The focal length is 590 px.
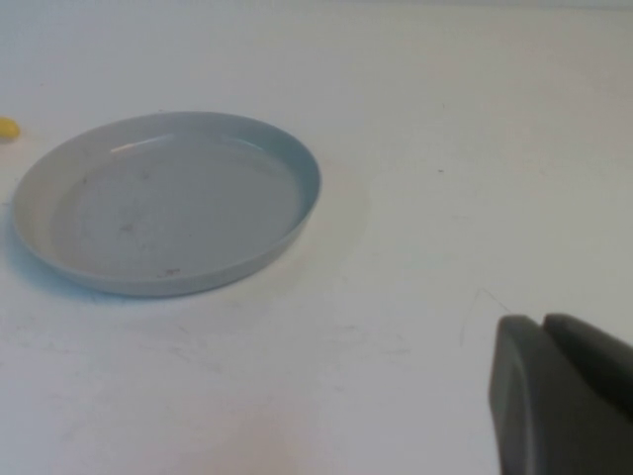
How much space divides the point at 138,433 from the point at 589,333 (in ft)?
0.704

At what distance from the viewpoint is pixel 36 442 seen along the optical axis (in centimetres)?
26.1

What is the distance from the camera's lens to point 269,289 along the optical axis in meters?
0.337

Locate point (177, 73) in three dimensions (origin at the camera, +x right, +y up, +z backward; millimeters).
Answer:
(-115, 151, -529)

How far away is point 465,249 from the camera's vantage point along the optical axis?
37.2 centimetres

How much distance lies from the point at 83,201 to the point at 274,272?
137 millimetres

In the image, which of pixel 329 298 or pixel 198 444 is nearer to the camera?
pixel 198 444

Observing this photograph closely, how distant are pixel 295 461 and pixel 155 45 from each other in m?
0.444

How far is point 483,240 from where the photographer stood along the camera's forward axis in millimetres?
379

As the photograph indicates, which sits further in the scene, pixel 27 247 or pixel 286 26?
pixel 286 26

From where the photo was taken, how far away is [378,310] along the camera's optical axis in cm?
33.0

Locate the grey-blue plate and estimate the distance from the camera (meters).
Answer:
[169,203], 0.388 meters

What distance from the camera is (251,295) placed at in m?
0.333

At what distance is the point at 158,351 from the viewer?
30.1 centimetres

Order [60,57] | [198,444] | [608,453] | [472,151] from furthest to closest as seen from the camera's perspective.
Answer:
[60,57]
[472,151]
[198,444]
[608,453]

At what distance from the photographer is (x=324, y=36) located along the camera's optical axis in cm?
61.3

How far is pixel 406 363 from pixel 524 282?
0.100 metres

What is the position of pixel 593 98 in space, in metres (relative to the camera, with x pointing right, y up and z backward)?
(0.257, 0.131, -0.541)
